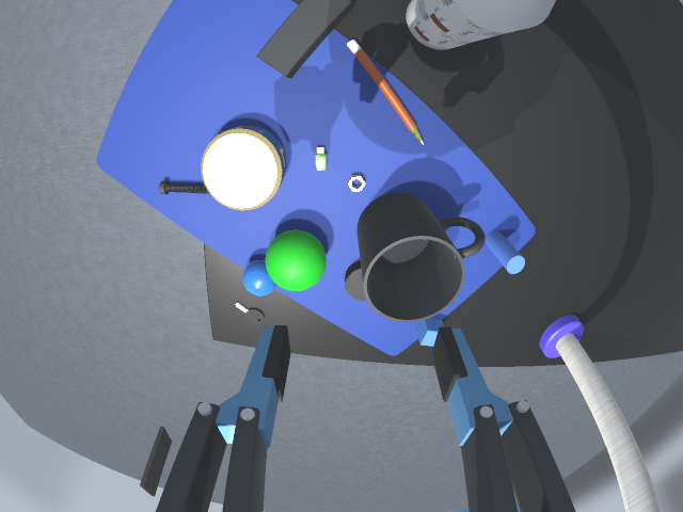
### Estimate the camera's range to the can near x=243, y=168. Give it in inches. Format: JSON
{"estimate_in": 11.1}

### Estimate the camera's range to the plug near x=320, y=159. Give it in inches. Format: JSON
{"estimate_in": 12.2}

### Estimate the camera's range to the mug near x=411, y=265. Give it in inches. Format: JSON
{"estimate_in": 14.3}

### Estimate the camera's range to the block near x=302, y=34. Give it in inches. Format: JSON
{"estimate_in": 8.6}

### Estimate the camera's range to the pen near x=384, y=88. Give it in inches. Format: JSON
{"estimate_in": 10.6}

